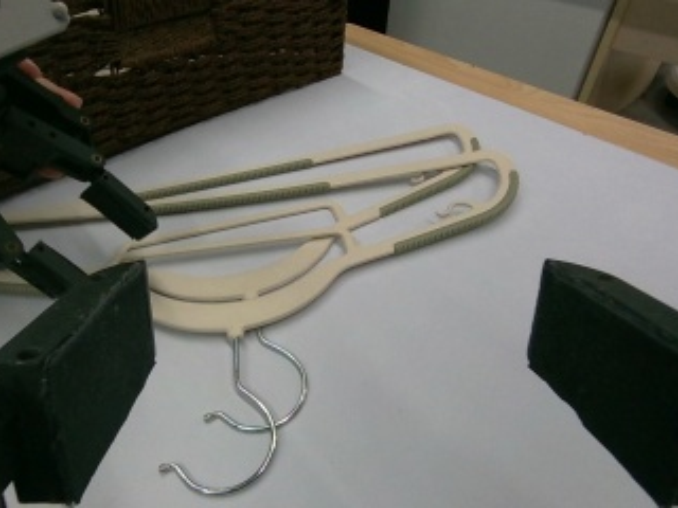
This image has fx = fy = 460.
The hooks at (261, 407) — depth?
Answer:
8.4 in.
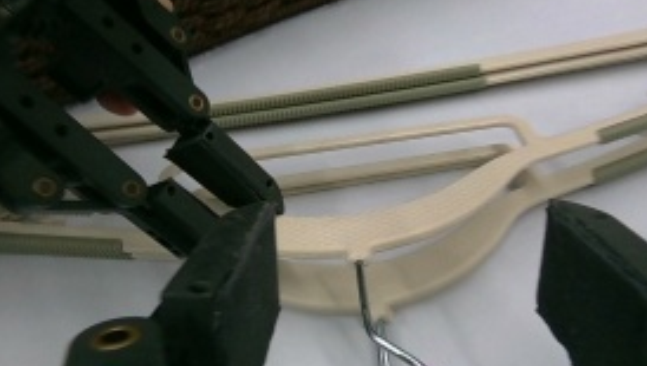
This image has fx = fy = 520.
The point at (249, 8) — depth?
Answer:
12.2 in.
